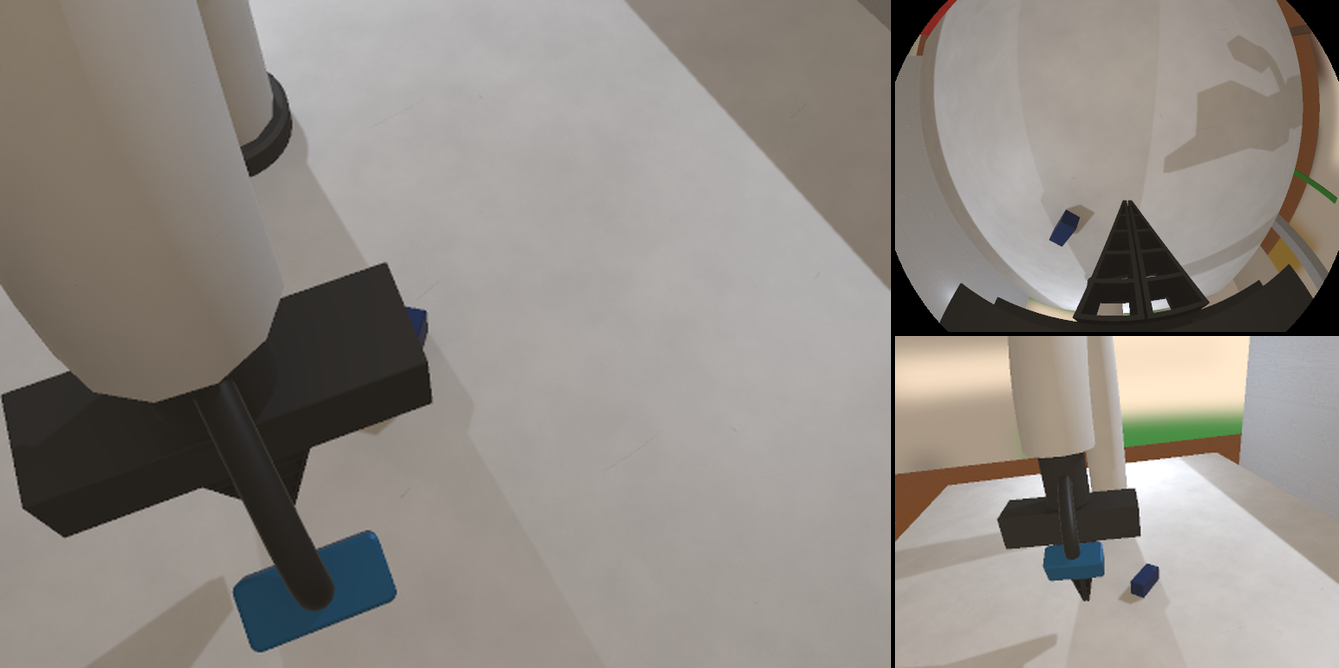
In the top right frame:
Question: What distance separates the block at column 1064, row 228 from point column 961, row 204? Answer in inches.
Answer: Just about 11.9 inches.

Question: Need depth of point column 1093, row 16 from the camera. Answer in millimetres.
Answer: About 96 millimetres from the camera.

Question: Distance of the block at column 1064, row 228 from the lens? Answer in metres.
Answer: 0.163 metres, roughly.

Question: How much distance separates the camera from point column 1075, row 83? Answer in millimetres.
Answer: Looks like 126 millimetres.

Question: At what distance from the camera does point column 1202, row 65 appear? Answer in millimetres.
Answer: Depth: 114 millimetres.

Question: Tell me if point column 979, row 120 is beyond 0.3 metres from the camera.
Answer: Nope

